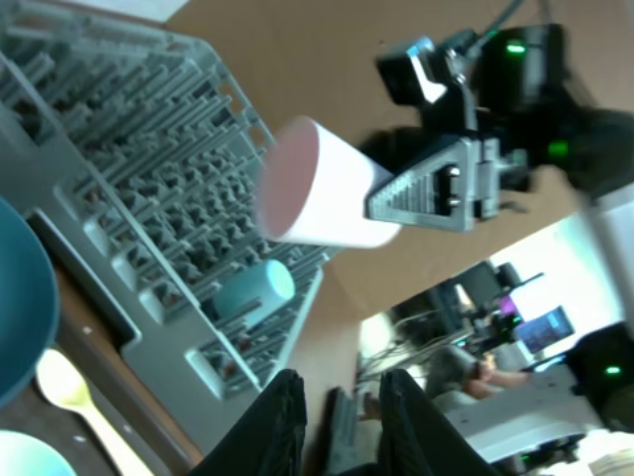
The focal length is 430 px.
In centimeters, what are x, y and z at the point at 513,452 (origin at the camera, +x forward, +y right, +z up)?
(45.3, 21.4, -23.4)

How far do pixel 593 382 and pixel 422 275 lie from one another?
1.986ft

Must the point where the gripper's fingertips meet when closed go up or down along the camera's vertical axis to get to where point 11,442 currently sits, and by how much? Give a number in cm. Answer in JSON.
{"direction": "down", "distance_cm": 9.3}

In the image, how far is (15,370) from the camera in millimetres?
303

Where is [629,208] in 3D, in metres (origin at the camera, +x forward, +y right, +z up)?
(0.335, 0.256, 0.024)

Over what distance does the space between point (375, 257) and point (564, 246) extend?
2.482m

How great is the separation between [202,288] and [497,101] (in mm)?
399

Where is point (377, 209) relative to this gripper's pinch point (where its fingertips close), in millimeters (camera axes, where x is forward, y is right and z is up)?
(172, 34, 52)

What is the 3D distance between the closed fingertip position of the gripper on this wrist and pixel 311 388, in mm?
638

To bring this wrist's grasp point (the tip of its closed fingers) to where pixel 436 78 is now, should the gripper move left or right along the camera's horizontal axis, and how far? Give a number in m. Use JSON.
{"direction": "right", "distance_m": 0.084}

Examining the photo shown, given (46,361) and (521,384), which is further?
(521,384)

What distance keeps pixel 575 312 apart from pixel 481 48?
127.26 inches

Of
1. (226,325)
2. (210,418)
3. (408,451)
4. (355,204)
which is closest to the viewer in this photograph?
(408,451)

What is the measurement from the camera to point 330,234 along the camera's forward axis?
0.273 m

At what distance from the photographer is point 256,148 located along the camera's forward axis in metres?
0.835

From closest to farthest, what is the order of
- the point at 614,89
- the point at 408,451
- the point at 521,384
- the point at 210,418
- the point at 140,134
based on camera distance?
the point at 408,451 < the point at 210,418 < the point at 521,384 < the point at 140,134 < the point at 614,89

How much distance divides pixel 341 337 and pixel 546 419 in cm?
50.5

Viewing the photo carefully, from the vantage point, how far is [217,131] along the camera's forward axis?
729 mm

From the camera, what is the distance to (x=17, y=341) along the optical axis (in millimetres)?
324

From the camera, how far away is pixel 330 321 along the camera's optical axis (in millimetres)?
895

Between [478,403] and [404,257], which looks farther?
[404,257]

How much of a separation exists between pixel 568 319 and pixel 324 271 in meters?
2.562

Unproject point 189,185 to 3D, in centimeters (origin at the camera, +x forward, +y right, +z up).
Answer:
(63.4, -18.4, 7.6)

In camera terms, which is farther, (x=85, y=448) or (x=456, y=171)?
(x=85, y=448)

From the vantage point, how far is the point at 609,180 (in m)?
0.325

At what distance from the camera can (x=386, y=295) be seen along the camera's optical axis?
105.3 centimetres

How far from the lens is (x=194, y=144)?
67.7 centimetres
